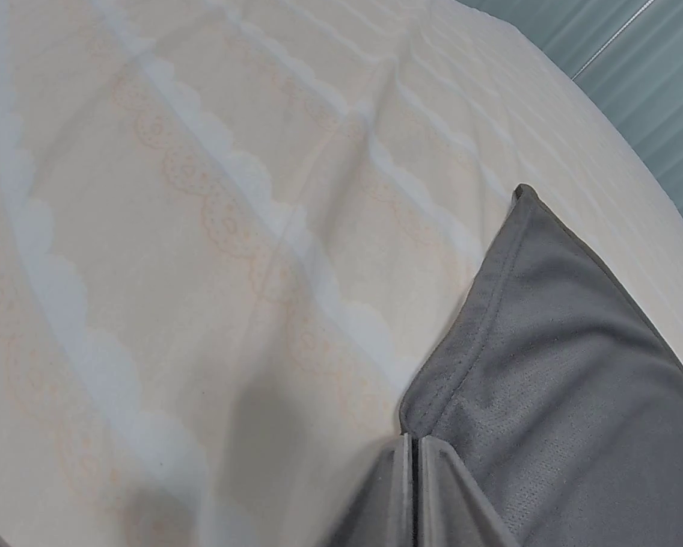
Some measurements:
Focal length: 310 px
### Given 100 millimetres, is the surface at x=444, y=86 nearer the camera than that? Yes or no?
No.

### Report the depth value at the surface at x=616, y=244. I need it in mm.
241

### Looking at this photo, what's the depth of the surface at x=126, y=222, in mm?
97

